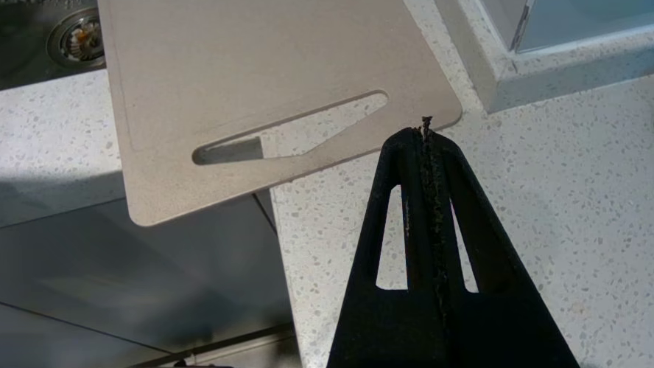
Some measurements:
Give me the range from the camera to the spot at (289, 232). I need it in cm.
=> 32.1 cm
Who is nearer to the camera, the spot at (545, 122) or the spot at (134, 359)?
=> The spot at (545, 122)
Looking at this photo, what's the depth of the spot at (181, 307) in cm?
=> 71.0 cm
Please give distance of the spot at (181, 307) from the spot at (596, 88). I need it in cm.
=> 60.6 cm
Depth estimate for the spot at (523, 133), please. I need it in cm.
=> 33.1 cm
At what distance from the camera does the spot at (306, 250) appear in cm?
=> 31.5 cm
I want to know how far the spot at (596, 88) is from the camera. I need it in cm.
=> 34.0 cm
